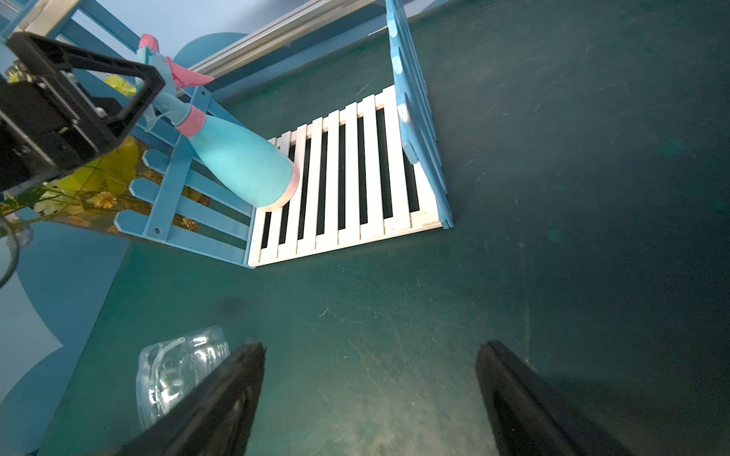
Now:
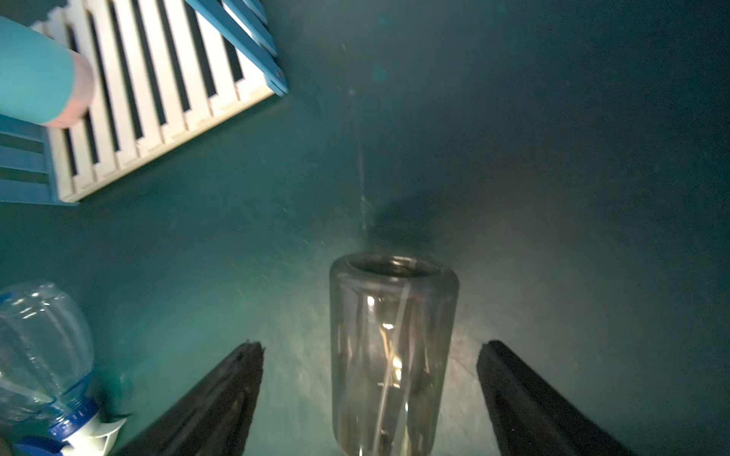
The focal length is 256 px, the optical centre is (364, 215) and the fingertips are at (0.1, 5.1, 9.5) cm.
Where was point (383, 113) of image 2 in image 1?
[557, 274]
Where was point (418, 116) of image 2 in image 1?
[604, 289]
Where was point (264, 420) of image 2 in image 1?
out of view
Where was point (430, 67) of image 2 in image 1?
[620, 243]
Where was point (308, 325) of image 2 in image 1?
out of view
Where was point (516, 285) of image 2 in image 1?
out of view
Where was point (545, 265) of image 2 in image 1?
out of view
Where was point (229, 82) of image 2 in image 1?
[406, 211]
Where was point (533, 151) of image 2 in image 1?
out of view
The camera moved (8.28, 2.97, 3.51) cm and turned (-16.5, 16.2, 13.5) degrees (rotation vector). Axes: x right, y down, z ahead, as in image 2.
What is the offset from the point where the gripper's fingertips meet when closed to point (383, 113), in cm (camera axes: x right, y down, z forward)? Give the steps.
Match in image 1: (557, 274)
Lens distortion: small
Corrected for the turn = (557, 274) rotated by (16.5, -16.2, -13.5) degrees = (460, 164)
Shift in x = 460 - 383 = 77 px
Pixels from centre = 460 - 364 = 96 px
Depth = (focal length · move right - pixels from centre · move ahead) / shift = (256 · 8.28 - 96 · 3.51) / 77 = (2119.68 - 336.96) / 77 = 1782.72 / 77 = 23.2 cm
Right of the camera ≈ 1.7 cm
Down from the camera ≈ -8.6 cm
Offset = (right, down, depth) - fingertips = (1.7, -8.6, 23.2) - (0.1, 5.1, 9.5) = (1.6, -13.7, 13.7) cm
Would closing now pinch that exact spot? no
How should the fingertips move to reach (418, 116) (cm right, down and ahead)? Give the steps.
Match in image 1: (604, 289)
Lens distortion: small
Corrected for the turn = (604, 289) rotated by (16.5, -16.2, -13.5) degrees = (493, 168)
Shift in x = 493 - 418 = 75 px
Pixels from centre = 493 - 364 = 129 px
Depth = (focal length · move right - pixels from centre · move ahead) / shift = (256 · 8.28 - 129 · 3.51) / 75 = (2119.68 - 452.79) / 75 = 1666.89 / 75 = 22.2 cm
Right of the camera ≈ 4.6 cm
Down from the camera ≈ -8.1 cm
Offset = (right, down, depth) - fingertips = (4.6, -8.1, 22.2) - (0.1, 5.1, 9.5) = (4.5, -13.2, 12.7) cm
Would closing now pinch that exact spot? no
